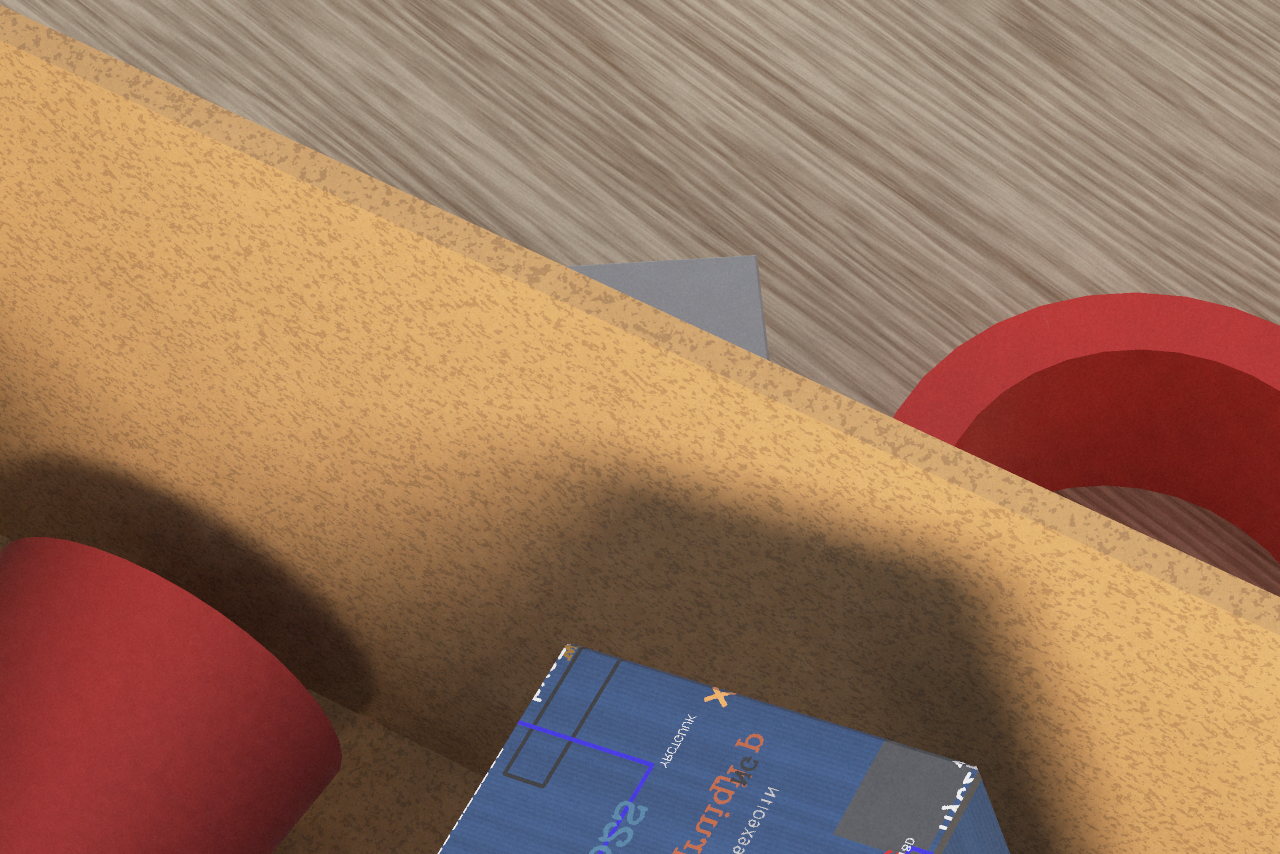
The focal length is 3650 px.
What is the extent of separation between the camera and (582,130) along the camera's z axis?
0.71m

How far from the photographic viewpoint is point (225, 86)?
2.350ft

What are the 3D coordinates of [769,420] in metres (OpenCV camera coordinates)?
(0.017, -0.001, 0.489)

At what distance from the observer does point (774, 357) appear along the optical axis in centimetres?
68.7

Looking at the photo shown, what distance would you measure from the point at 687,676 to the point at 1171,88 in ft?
0.69

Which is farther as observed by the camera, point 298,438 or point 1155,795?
point 298,438

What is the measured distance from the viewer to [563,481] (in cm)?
53.4

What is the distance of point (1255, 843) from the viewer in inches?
20.33

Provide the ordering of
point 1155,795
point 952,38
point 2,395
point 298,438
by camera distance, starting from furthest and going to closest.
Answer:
1. point 952,38
2. point 2,395
3. point 298,438
4. point 1155,795

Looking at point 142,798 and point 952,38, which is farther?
point 952,38

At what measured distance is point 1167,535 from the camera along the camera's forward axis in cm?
67.0

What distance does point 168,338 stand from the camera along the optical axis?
0.56m

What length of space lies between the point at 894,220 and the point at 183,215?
21.1cm

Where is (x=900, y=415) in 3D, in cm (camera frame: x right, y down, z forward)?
(4.5, -0.2, 62.5)

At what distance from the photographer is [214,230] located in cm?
52.5

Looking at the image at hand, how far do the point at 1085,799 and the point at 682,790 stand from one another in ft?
0.31

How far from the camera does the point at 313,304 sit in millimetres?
528

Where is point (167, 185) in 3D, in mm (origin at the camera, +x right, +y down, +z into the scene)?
(-68, -35, 521)

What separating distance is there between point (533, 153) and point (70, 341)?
153mm

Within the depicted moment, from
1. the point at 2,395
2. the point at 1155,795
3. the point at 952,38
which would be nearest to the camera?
the point at 1155,795

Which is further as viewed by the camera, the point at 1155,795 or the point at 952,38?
the point at 952,38

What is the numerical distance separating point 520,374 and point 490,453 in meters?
0.03

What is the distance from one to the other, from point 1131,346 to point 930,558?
147mm
